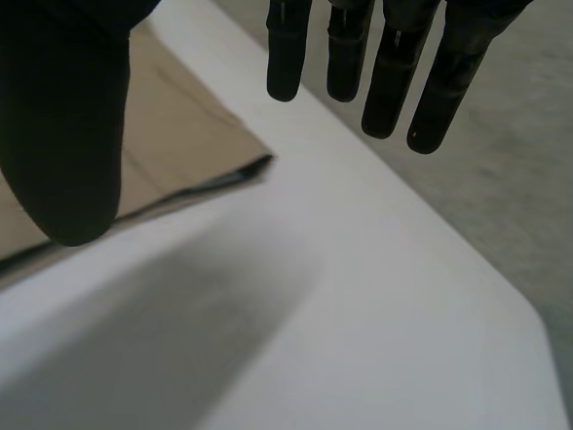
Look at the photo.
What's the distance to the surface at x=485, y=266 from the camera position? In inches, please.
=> 26.6 inches
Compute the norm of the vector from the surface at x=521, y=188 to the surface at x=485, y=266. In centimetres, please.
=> 14.5 centimetres
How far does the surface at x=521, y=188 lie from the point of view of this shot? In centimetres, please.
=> 63.6 centimetres
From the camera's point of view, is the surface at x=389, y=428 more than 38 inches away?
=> no
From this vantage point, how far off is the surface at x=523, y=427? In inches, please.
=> 19.6 inches
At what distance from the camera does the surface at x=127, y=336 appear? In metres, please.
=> 0.332 metres
